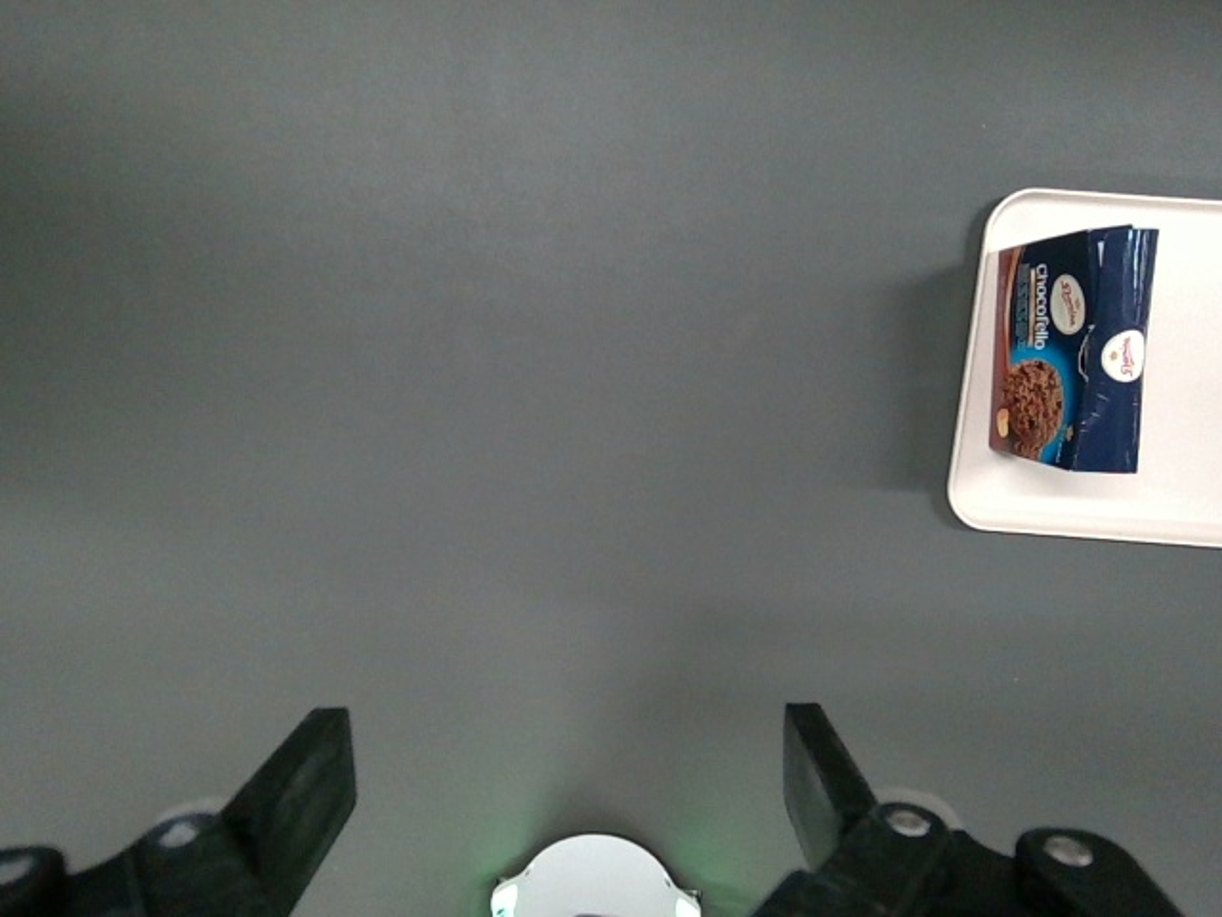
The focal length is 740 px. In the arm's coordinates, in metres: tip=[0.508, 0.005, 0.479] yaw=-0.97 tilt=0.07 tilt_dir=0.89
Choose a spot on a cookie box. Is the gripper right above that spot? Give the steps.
Cookie box: at (1075, 348)
Spot straight below the gripper: (609, 480)
Gap right in the picture ≈ 0.292 m
Gap up in the picture ≈ 0.094 m
Picture right, in the arm's axes = (cos(yaw), sin(yaw)) = (cos(-0.97), sin(-0.97)) = (0.565, -0.825)
Picture up, in the arm's axes = (-sin(yaw), cos(yaw)) = (0.825, 0.565)
Move = gap right × picture right + gap up × picture up = 0.292 × (0.565, -0.825) + 0.094 × (0.825, 0.565) = (0.243, -0.188) m
New position = tip + move = (0.508, 0.005) + (0.243, -0.188) = (0.751, -0.183) m
Length of the move = √(0.243² + (-0.188)²) = 0.307 m
Lined up (within 0.02 m)? 0.307 ≥ 0.02, so no
